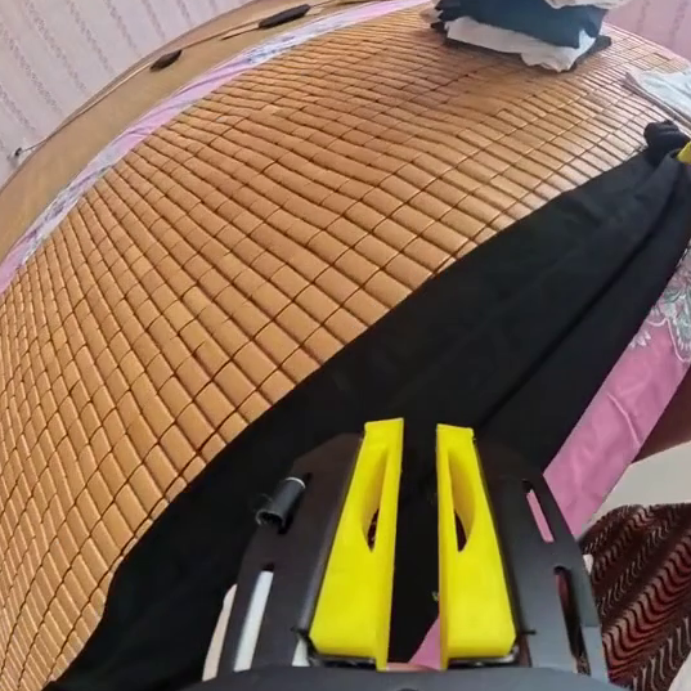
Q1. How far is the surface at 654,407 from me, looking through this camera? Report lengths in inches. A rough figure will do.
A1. 11 inches.

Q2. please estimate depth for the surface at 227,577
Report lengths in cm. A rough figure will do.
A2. 25 centimetres.

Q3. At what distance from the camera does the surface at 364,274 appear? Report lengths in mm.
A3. 378 millimetres.

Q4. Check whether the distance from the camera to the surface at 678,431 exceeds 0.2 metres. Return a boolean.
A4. True

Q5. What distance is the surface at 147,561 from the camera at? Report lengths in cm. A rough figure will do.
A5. 28 centimetres.

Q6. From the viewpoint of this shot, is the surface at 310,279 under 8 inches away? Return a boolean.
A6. False

